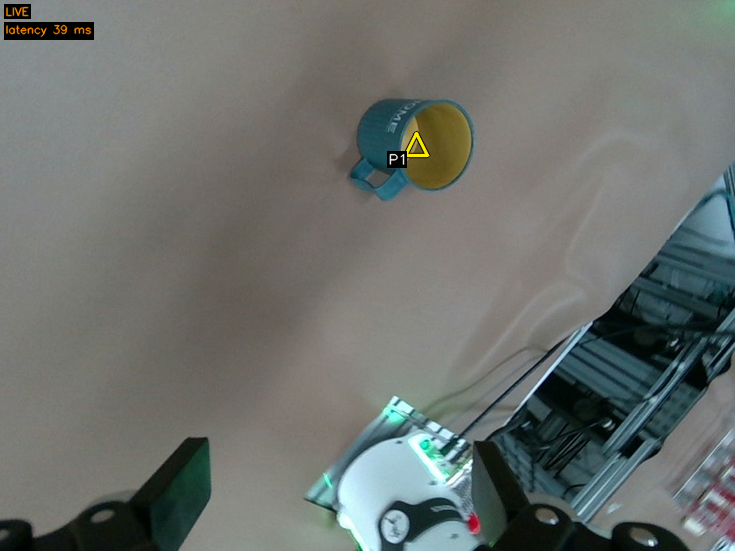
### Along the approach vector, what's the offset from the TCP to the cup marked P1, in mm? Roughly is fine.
approximately 320 millimetres

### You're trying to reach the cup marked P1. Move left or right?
right

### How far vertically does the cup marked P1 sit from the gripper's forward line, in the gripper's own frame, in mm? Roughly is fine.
178 millimetres up

